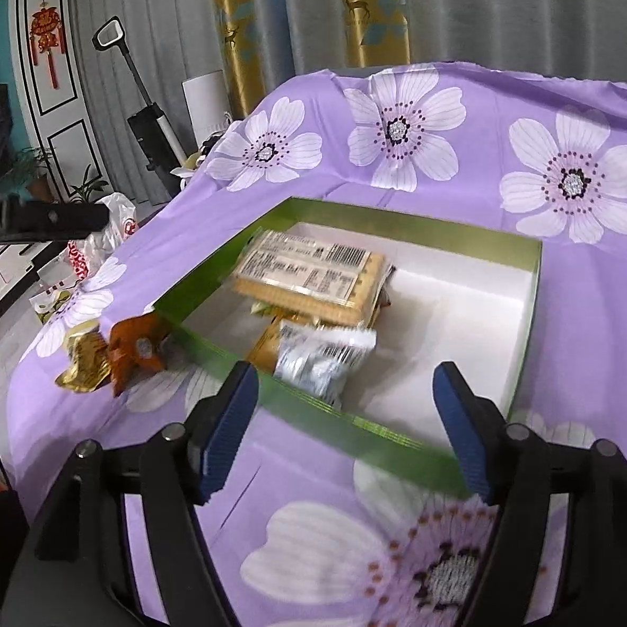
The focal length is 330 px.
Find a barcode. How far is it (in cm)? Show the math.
Pixel: (351, 257)
Edges: (329, 252), (363, 259)
Apparent span = √((363 - 329)² + (259 - 252)²) = 35 px
Physical span ≈ 2.5 cm
Depth = focal length × physical span / apparent span = 330 × 2.5 / 35 = 23.6 cm
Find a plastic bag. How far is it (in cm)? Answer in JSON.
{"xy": [86, 254], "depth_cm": 65.1}
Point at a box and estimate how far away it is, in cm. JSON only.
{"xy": [463, 285], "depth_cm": 30.8}
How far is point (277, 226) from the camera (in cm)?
35.1
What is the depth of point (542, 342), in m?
0.243
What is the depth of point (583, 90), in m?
0.304
